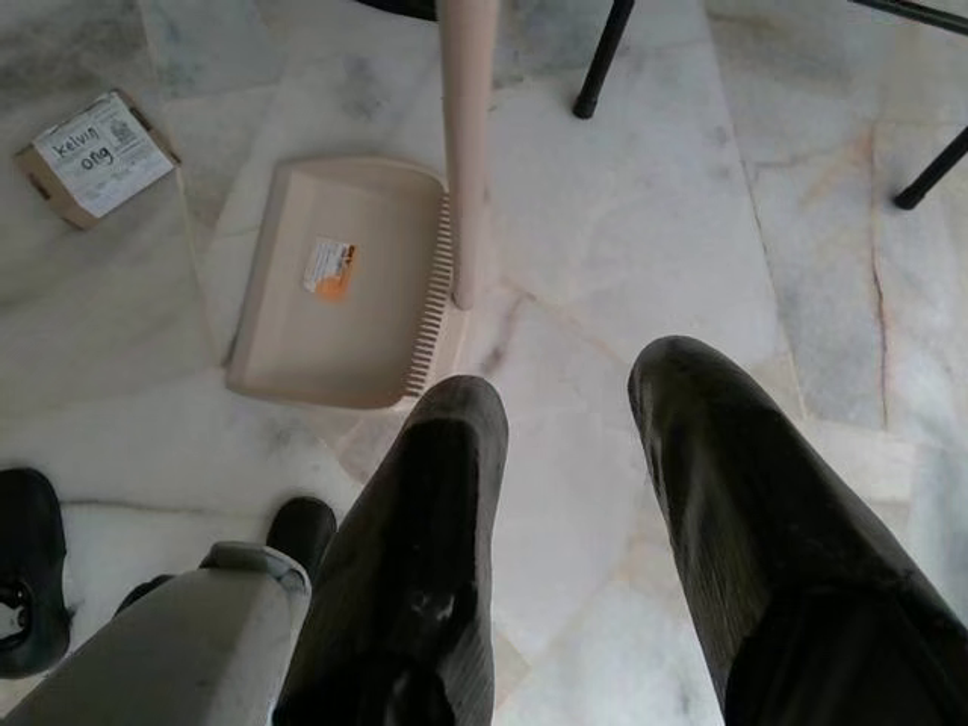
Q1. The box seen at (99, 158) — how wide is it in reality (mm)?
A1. 124 millimetres

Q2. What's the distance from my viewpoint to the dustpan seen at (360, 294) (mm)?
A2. 643 millimetres

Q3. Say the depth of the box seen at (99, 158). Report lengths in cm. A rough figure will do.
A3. 61 centimetres

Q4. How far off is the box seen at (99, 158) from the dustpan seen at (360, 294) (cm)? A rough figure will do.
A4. 29 centimetres

